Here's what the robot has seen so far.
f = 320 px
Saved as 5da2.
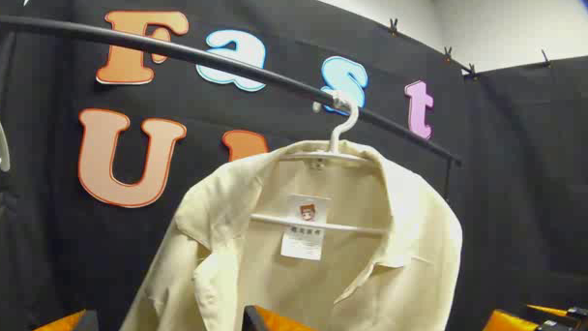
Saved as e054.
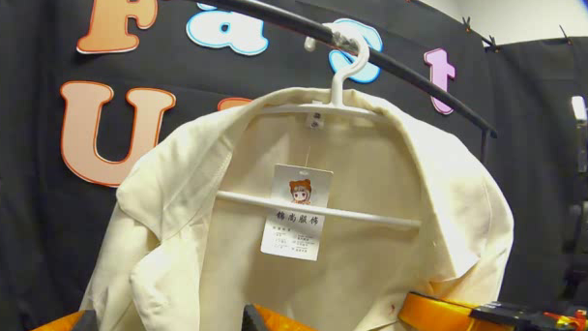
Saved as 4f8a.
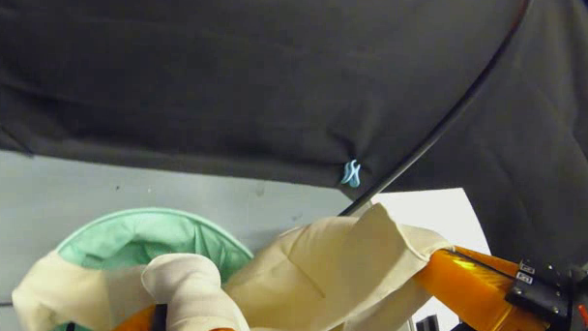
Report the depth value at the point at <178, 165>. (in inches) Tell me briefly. It's 41 inches away.
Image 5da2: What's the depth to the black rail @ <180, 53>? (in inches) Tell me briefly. Looks like 11 inches.
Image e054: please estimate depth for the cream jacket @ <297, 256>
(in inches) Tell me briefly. The depth is 10 inches.
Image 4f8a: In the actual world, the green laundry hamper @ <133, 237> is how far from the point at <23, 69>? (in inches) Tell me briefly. They're about 24 inches apart.
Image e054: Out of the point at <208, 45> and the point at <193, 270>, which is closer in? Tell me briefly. The point at <193, 270> is the nearer one.
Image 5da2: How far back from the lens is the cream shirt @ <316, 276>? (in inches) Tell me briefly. Around 15 inches.
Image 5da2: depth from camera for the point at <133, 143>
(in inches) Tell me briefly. It's roughly 31 inches from the lens.
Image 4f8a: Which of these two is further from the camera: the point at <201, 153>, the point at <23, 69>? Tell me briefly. The point at <201, 153> is the more distant one.
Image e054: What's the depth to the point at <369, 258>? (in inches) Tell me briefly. It's 10 inches away.
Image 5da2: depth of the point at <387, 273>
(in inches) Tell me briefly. About 15 inches from the camera.
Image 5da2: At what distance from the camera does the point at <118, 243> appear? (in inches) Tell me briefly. Somewhere near 31 inches.
